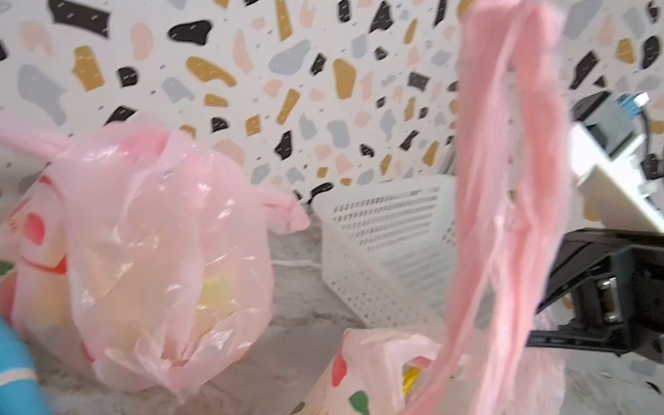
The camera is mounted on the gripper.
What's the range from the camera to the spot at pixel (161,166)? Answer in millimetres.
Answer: 364 millimetres
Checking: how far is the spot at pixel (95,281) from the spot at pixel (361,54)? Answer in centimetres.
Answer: 50.4 centimetres
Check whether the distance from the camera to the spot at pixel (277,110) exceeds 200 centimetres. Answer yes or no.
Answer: No
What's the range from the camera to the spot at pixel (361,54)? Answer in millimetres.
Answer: 702 millimetres
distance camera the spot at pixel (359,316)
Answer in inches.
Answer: 21.5 inches
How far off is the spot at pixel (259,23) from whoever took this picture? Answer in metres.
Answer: 0.589 metres
